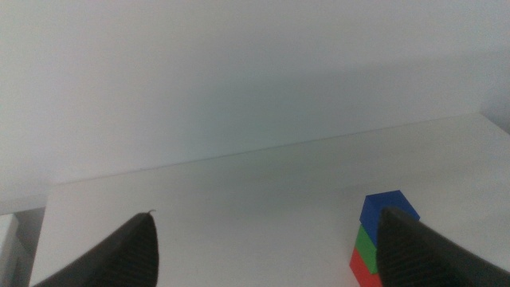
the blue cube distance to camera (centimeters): 47.5
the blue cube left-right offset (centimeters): right by 17.6
